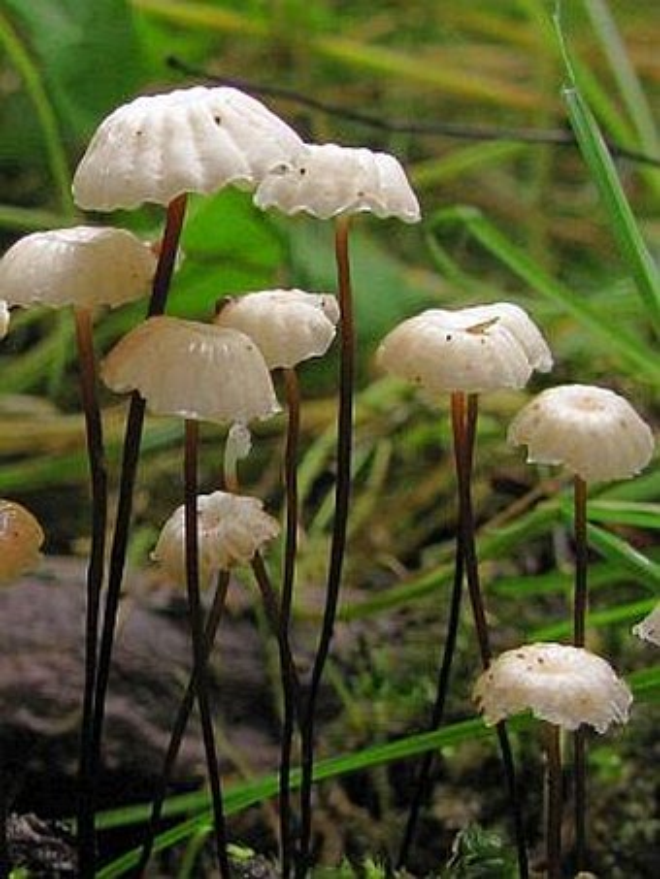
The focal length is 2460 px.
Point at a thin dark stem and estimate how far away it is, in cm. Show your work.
Location: (121, 517)
Edges: (80, 872), (179, 196)
Size in the image = √((179 − 80)² + (872 − 196)²) = 683 px
True size ≈ 4.8 cm
Distance from the camera = focal length × true size ÷ size in the image = 2460 × 4.8 ÷ 683 = 17.3 cm
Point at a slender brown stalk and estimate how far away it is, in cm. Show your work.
Location: (94, 573)
Edges: (86, 860), (90, 313)
Size in the image = √((90 − 86)² + (860 − 313)²) = 547 px
True size ≈ 4.0 cm
Distance from the camera = focal length × true size ÷ size in the image = 2460 × 4.0 ÷ 547 = 18.0 cm
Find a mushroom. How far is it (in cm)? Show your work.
Location: (336, 196)
Edges: (307, 860), (342, 150)
Size in the image = √((342 − 307)² + (860 − 150)²) = 711 px
True size ≈ 5.1 cm
Distance from the camera = focal length × true size ÷ size in the image = 2460 × 5.1 ÷ 711 = 17.6 cm
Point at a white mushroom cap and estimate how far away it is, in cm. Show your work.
Location: (181, 148)
Edges: (76, 171), (286, 125)
Size in the image = √((286 − 76)² + (171 − 125)²) = 215 px
True size ≈ 1.4 cm
Distance from the camera = focal length × true size ÷ size in the image = 2460 × 1.4 ÷ 215 = 16.0 cm
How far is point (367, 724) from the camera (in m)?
0.239
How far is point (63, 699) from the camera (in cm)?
22.7
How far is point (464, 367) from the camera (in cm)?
17.5
